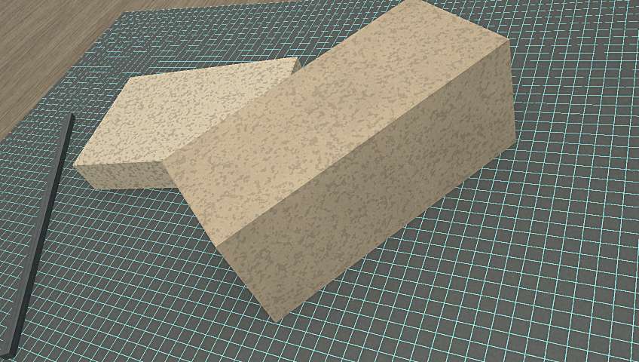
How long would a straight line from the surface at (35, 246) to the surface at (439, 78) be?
344 mm
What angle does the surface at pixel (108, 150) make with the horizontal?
0 degrees
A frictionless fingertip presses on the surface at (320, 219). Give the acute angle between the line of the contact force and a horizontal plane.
0 degrees
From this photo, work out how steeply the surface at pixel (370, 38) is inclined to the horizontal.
0 degrees
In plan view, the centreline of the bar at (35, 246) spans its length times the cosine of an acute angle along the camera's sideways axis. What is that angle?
80 degrees
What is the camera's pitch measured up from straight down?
45 degrees
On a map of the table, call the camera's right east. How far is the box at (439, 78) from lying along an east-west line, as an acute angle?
33 degrees
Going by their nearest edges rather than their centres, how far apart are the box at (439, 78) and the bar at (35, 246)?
156 mm
